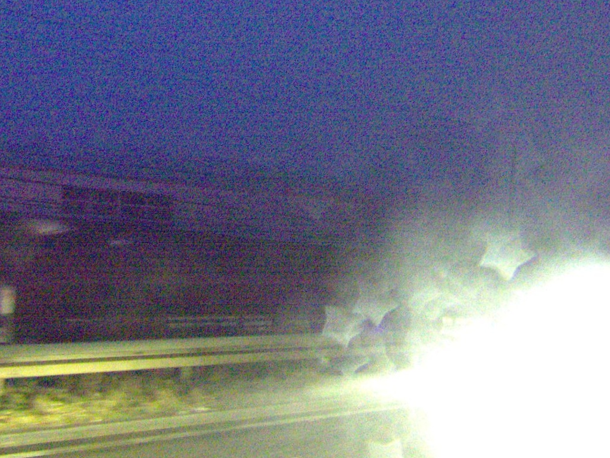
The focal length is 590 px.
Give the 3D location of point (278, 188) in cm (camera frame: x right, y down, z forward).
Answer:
(-130, -183, 2817)

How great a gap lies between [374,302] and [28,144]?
49.2ft

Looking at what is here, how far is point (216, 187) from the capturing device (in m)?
26.3

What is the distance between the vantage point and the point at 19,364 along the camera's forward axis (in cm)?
511

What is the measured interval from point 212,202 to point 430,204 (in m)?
13.2

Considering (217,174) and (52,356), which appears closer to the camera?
(52,356)

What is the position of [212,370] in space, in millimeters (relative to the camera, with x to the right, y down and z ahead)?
(-1097, 1605, 6801)

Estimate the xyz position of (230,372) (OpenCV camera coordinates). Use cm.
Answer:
(-89, 165, 688)

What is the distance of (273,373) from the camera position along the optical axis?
23.6 feet

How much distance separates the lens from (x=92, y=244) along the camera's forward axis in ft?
52.9

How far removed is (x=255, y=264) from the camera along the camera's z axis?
67.1 feet

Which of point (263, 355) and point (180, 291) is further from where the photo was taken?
point (180, 291)

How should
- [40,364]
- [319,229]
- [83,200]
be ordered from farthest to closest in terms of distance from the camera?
[319,229], [83,200], [40,364]

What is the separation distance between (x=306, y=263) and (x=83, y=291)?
9526mm

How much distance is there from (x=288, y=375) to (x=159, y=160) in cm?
1939

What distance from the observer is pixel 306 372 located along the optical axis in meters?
7.21

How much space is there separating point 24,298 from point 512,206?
2782cm

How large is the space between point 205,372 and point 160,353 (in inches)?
42.8

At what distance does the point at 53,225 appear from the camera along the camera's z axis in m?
15.5

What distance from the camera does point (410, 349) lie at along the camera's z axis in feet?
31.9

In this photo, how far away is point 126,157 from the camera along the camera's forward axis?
24.1 meters

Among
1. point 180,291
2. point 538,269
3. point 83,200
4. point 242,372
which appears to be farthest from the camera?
point 538,269

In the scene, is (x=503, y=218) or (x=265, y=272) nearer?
(x=265, y=272)
